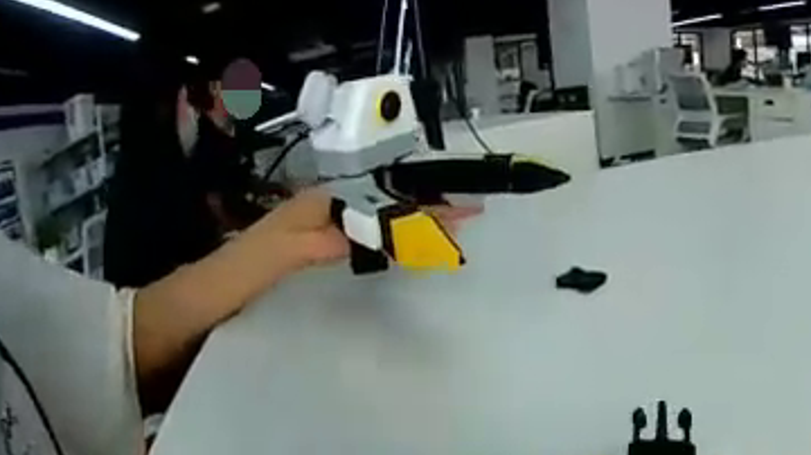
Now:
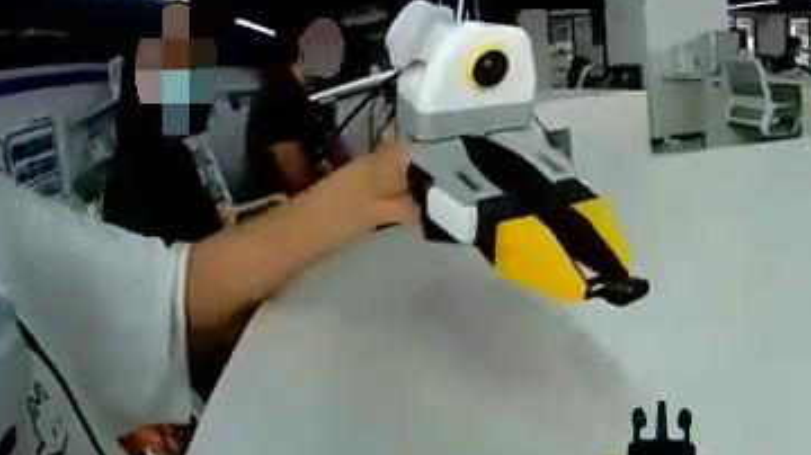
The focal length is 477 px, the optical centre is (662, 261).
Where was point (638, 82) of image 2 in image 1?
[585, 102]
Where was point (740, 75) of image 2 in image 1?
[686, 90]
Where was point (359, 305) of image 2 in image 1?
[322, 328]
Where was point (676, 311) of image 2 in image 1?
[639, 312]
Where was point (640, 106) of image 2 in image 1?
[588, 127]
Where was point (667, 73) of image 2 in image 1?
[613, 92]
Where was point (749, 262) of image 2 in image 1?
[707, 261]
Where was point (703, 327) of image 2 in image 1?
[667, 324]
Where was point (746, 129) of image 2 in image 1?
[695, 143]
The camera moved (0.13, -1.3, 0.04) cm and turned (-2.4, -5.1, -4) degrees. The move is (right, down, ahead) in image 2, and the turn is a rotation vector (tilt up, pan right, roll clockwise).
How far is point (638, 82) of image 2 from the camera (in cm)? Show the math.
Same point in image 1: (585, 102)
Lens distortion: too large to triangulate
Estimated depth ≈ 476.0 cm
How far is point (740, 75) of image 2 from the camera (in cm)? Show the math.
Same point in image 1: (686, 90)
Lens distortion: too large to triangulate
Estimated depth ≈ 353.3 cm
